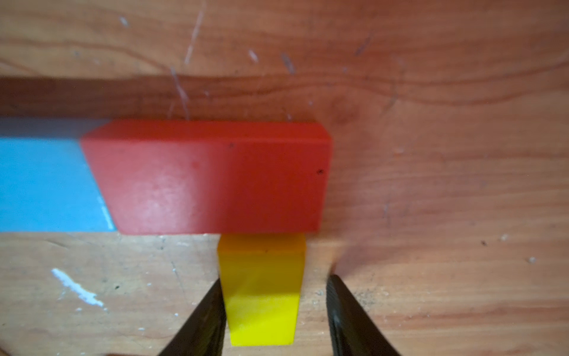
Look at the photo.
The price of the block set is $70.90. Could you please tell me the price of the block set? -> The block set's price is $70.90.
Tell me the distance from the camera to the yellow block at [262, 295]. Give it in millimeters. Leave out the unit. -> 76
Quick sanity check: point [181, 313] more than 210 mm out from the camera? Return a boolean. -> False
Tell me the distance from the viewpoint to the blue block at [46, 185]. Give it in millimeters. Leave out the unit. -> 52
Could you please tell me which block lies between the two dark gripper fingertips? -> The yellow block lies between the two dark gripper fingertips.
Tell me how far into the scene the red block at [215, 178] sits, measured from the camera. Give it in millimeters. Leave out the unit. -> 53
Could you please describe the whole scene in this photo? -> Red, blue and yellow blocks sit together on a scratched wooden surface. Two dark gripper fingertips reach in from the bottom edge, on either side of the yellow block. The right side of the surface is mostly empty.
